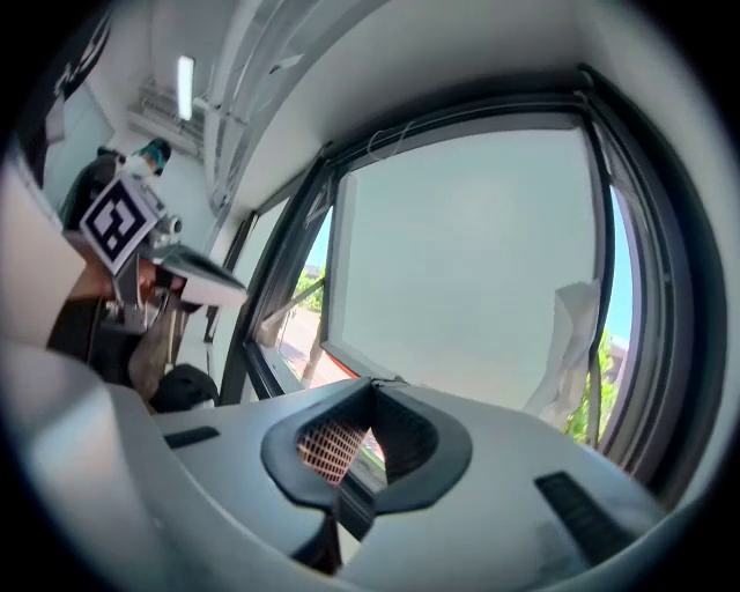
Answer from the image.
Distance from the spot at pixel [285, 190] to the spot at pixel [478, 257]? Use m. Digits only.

1.251

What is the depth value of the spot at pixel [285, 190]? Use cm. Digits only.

104.0

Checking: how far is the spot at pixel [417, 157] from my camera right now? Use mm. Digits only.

443

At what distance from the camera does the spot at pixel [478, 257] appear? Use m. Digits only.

0.353

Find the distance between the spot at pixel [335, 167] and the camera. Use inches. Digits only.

22.9

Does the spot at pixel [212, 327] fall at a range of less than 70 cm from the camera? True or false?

False.

